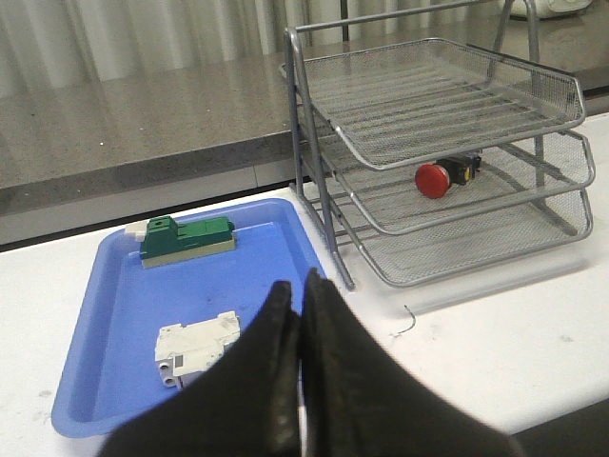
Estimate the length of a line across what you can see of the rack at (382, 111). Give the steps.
Real size ≈ 35.1 cm
Opposite edges: (296, 165), (582, 119)
Size in the image = √((582 - 296)² + (165 - 119)²) = 290 px
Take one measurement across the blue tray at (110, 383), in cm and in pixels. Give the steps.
Real size ≈ 28.8 cm
Opposite edges: (68, 356), (299, 225)
Size in the image = √((299 - 68)² + (356 - 225)²) = 266 px
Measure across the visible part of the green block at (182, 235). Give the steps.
Real size ≈ 11.6 cm
Opposite edges: (141, 244), (233, 226)
Size in the image = √((233 - 141)² + (244 - 226)²) = 94 px
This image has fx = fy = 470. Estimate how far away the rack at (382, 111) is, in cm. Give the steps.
Distance = focal length × real size / size in the image = 470 × 35.1 / 290 = 56.9 cm
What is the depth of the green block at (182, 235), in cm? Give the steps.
Distance = focal length × real size / size in the image = 470 × 11.6 / 94 = 58.0 cm
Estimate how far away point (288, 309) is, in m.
0.105
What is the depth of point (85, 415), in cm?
39.8
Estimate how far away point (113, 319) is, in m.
0.519
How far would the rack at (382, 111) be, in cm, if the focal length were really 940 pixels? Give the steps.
Distance = focal length × real size / size in the image = 940 × 35.1 / 290 = 113.8 cm
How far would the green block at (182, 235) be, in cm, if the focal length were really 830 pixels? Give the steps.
Distance = focal length × real size / size in the image = 830 × 11.6 / 94 = 102.4 cm
